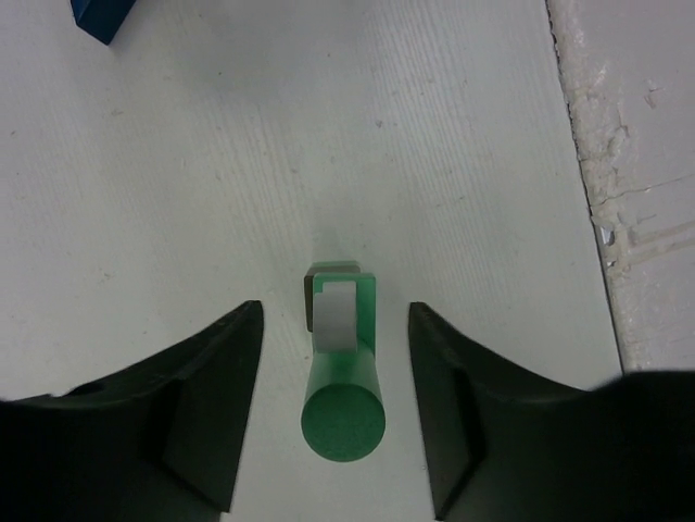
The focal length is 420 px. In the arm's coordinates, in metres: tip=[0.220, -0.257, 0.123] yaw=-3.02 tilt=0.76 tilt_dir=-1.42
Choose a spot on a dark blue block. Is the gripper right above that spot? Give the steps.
Dark blue block: pixel (98, 19)
Spot straight below the gripper: (331, 332)
Offset right in the image ≈ -0.135 m
Offset up in the image ≈ 0.151 m
Image right, in the arm's axes = (cos(yaw), sin(yaw)) = (cos(-3.02), sin(-3.02)) = (-0.993, -0.121)
Image up, in the arm's axes = (-sin(yaw), cos(yaw)) = (0.121, -0.993)
Move = offset right · image right + offset up · image up = -0.135 · (-0.993, -0.121) + 0.151 · (0.121, -0.993) = (0.152, -0.134) m
New position = tip + move = (0.220, -0.257) + (0.152, -0.134) = (0.372, -0.391) m
Distance to move = √(0.152² + (-0.134)²) = 0.203 m
Lined up (within 0.02 m)? 0.203 ≥ 0.02, so no
